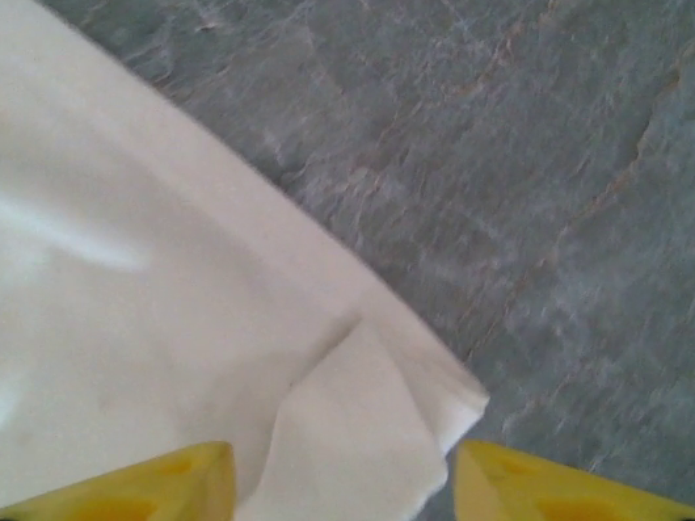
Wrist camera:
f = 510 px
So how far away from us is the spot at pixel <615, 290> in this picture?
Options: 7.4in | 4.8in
7.4in
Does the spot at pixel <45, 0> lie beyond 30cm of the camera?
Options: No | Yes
No
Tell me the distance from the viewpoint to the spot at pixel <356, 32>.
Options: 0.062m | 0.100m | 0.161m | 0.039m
0.161m
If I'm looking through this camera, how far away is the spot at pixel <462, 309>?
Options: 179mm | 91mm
179mm
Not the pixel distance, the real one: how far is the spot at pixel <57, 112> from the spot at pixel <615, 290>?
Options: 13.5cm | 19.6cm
19.6cm
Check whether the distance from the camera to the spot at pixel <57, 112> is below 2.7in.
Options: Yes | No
No
